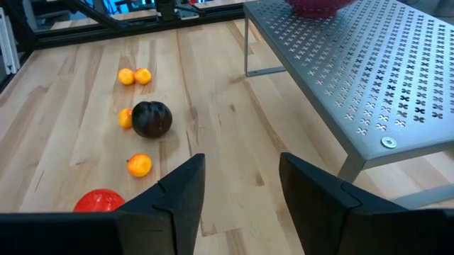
**If the camera swivels sideways, in which direction, left or right, is the small orange fruit at (139, 163) lost before it is ever centred?**
Right

**Pushed sideways the short way to the frame's border, which border does the red ball hit, right or left?**
Left

**Annotating this image, I draw a line starting at the red ball and ending at the gripper. Does it head left or right?**
Right

